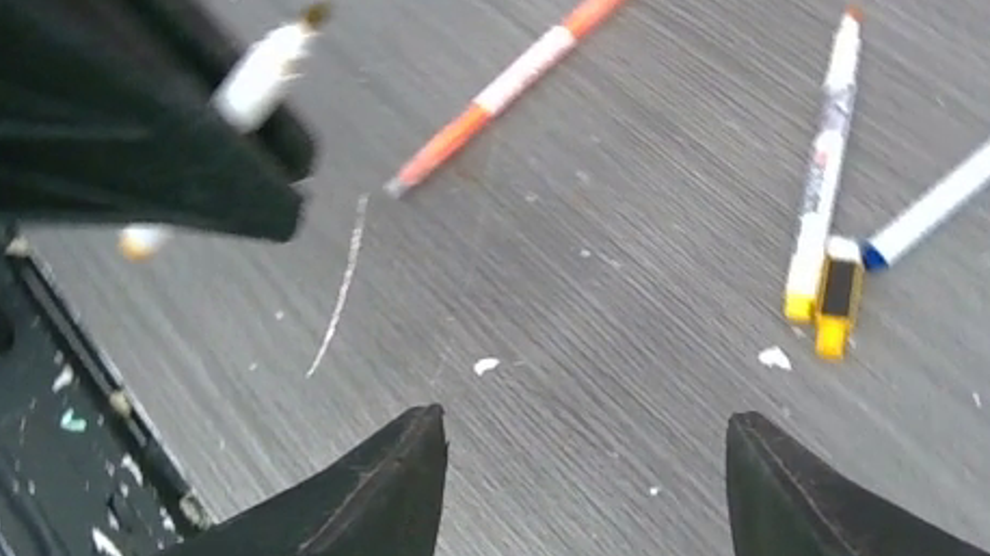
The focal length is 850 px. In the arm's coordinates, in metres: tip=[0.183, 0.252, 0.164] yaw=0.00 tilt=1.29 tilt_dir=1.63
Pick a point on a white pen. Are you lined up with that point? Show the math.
White pen: pixel (839, 83)
Where the gripper would land, going straight down: (672, 553)
Offset right in the image ≈ 0.071 m
Offset up in the image ≈ 0.171 m
Image right, in the arm's axes = (cos(yaw), sin(yaw)) = (cos(0.00), sin(0.00)) = (1.000, 0.000)
Image up, in the arm's axes = (-sin(yaw), cos(yaw)) = (0.000, 1.000)
Move = offset right * image right + offset up * image up = 0.071 * (1.000, 0.000) + 0.171 * (0.000, 1.000) = (0.071, 0.171) m
New position = tip + move = (0.183, 0.252) + (0.071, 0.171) = (0.254, 0.423) m
Length of the move = sqrt(0.071^2 + 0.171^2) = 0.185 m
Lined up (within 0.02 m)? 0.185 >= 0.02, so no
